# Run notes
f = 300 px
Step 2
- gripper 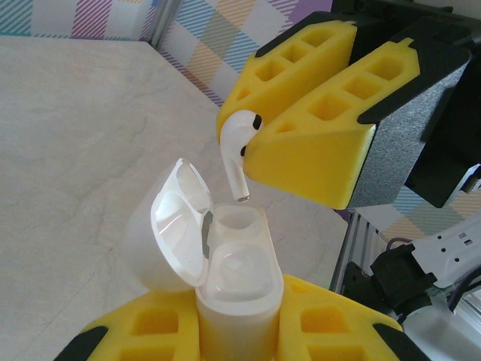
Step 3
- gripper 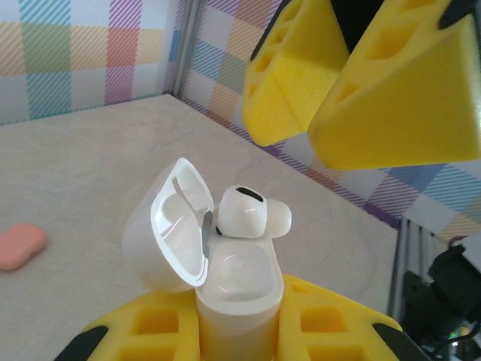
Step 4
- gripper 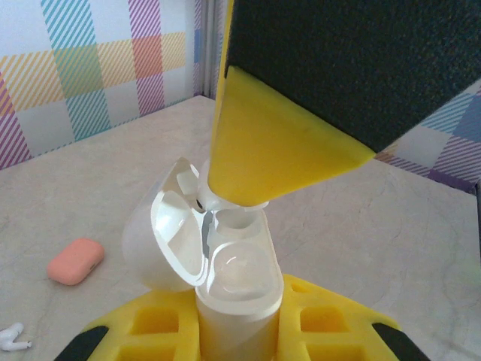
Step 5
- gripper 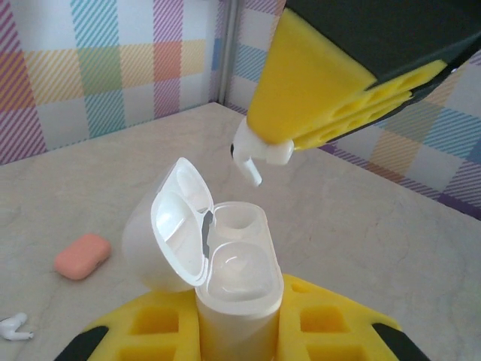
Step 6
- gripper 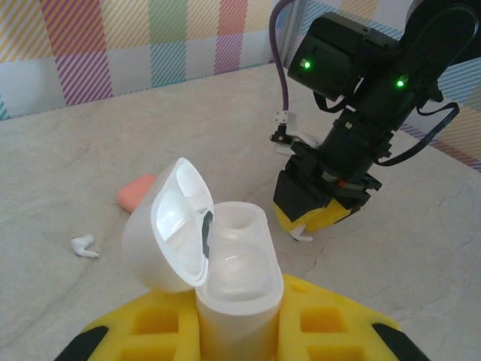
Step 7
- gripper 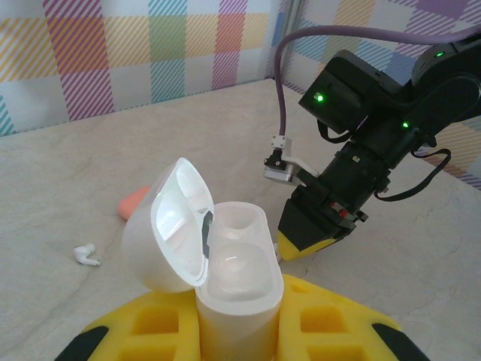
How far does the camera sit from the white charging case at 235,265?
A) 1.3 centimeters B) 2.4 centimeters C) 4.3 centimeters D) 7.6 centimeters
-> D
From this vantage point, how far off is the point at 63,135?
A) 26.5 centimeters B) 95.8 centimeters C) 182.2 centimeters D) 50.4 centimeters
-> D
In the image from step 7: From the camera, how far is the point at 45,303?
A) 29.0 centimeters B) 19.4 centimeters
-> A
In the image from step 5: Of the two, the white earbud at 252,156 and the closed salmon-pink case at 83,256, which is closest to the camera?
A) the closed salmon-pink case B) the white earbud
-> B
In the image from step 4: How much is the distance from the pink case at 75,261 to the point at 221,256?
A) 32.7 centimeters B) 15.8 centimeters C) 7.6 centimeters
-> A
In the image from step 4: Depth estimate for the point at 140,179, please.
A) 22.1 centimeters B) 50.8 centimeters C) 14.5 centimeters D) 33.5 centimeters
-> B
